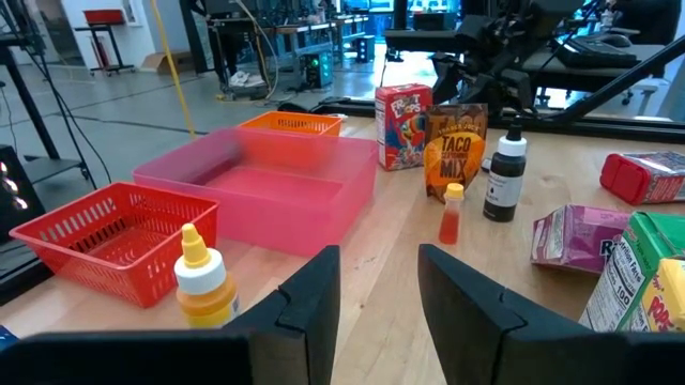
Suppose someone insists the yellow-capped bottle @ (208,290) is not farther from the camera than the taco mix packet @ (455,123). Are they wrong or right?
right
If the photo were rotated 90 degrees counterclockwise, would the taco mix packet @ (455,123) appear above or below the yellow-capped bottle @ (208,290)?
above
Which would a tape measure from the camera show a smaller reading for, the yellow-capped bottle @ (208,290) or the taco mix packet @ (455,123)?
the yellow-capped bottle
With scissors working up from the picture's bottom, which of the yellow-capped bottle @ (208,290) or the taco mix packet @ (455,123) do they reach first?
the yellow-capped bottle
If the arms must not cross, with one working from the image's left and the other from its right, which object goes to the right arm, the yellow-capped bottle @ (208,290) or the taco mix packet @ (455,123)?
the taco mix packet
